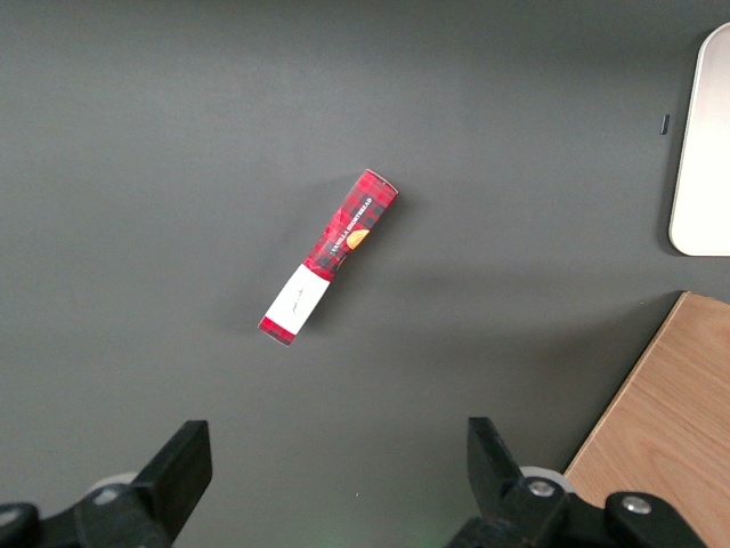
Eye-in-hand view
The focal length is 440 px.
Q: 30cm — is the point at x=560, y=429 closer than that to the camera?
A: no
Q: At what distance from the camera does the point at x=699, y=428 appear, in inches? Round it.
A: It's 19in away.
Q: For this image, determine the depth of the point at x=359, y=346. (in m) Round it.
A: Roughly 0.58m.
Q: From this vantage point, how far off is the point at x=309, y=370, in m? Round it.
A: About 0.59m.
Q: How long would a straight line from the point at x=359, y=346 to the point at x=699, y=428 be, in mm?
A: It's about 389mm.
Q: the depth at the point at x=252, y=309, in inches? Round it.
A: 23in, roughly.
